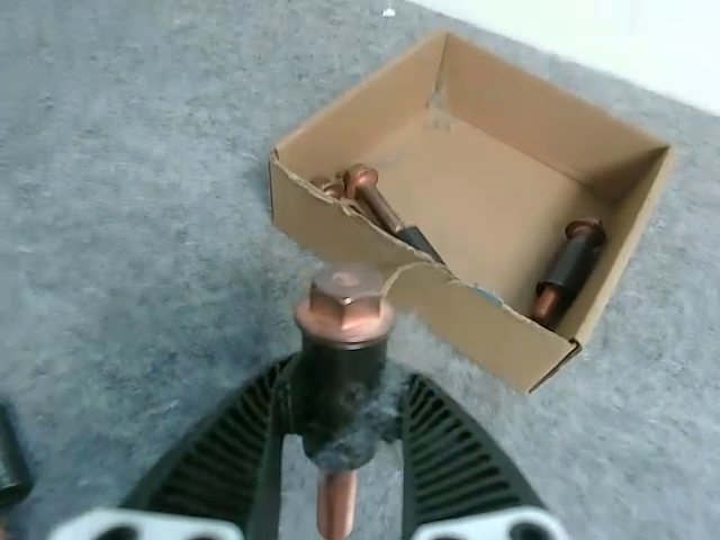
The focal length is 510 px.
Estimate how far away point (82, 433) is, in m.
0.192
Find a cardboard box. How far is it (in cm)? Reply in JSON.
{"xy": [488, 156], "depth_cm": 31.9}
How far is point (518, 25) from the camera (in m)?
0.412
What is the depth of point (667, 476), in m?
0.218
